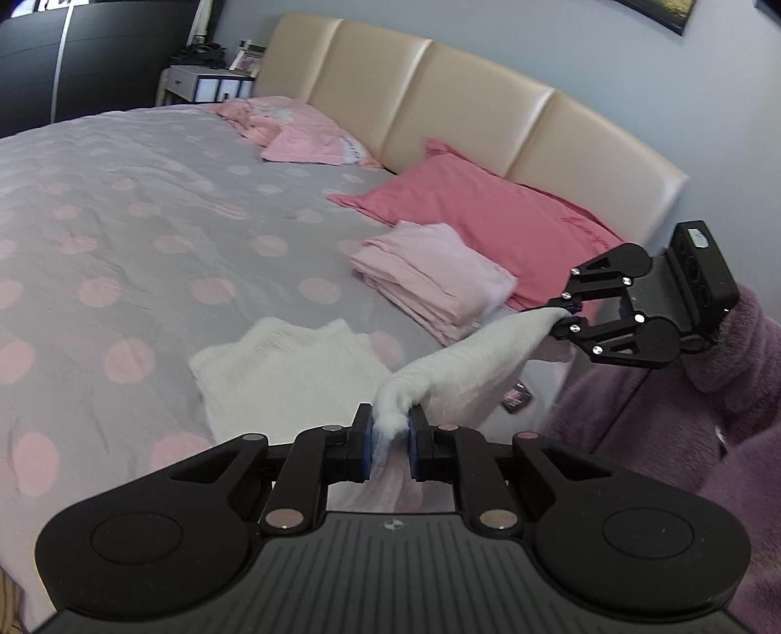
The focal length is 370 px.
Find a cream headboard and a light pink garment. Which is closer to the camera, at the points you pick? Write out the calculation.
Cream headboard: pixel (394, 89), depth: about 111.8 cm
Light pink garment: pixel (424, 269), depth: about 64.0 cm
Depths: 64.0 < 111.8
Answer: light pink garment
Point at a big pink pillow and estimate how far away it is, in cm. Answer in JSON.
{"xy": [535, 234], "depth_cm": 84.2}
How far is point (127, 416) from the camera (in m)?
0.31
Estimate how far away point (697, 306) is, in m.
0.23
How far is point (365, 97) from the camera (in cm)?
119.7
